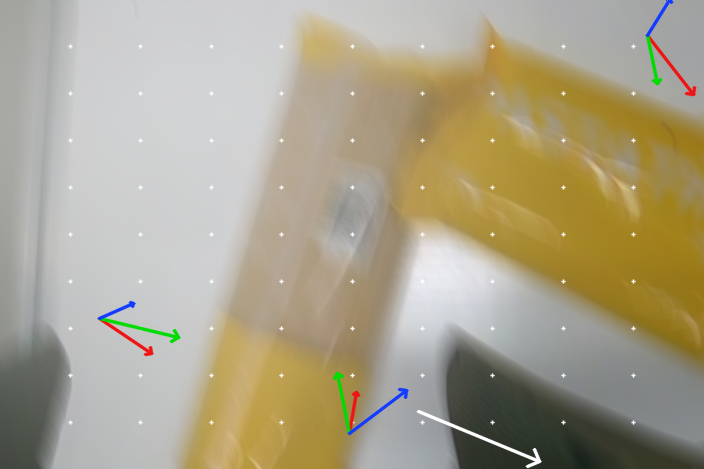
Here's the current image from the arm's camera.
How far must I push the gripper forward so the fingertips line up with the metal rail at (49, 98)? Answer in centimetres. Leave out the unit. 25.8
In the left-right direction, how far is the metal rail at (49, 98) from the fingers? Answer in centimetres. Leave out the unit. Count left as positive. 13.8
